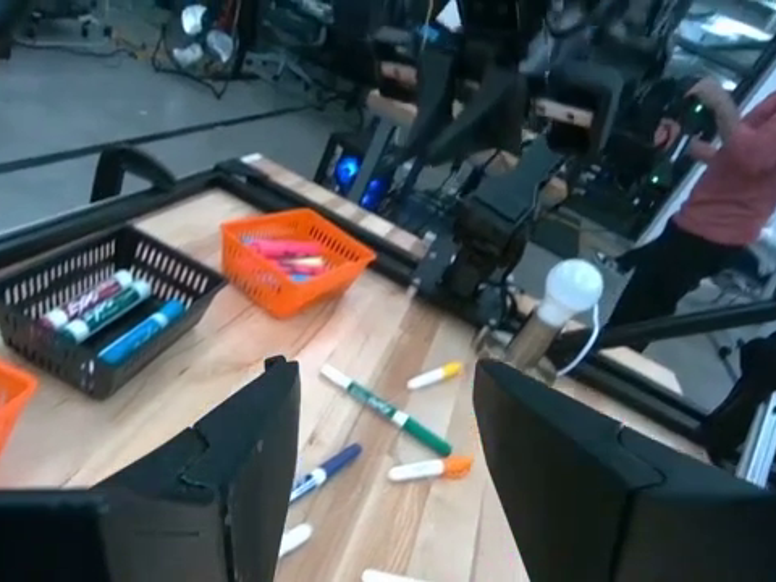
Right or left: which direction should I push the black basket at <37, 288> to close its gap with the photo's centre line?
right
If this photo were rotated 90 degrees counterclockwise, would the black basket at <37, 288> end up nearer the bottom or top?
bottom
